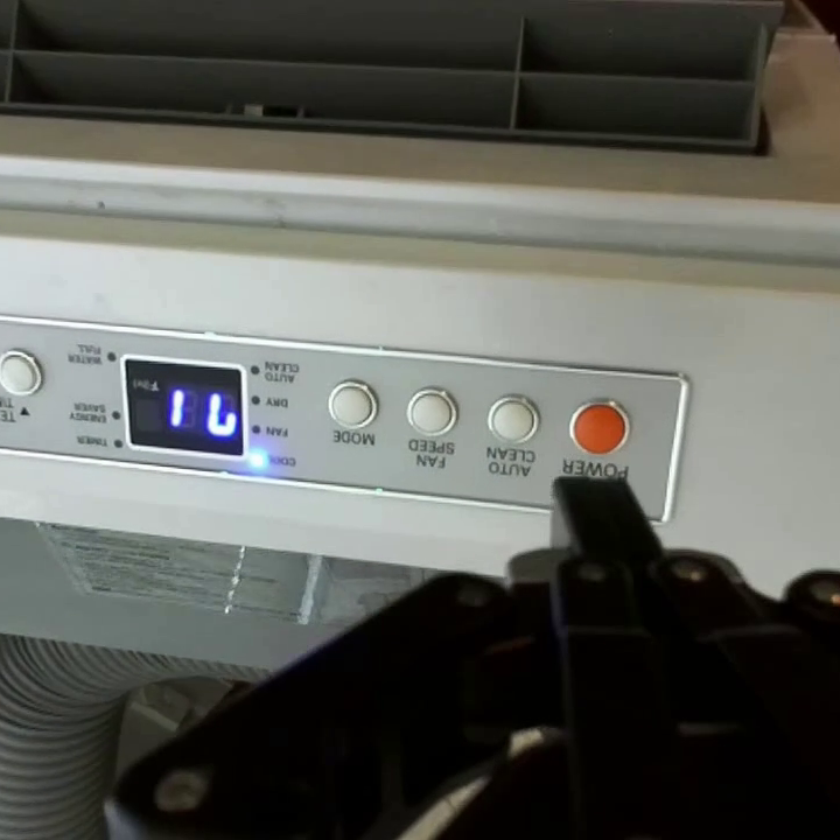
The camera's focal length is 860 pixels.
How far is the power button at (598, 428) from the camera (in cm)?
25.6
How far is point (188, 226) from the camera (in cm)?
27.3
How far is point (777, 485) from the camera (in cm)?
26.1
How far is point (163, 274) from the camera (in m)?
0.268
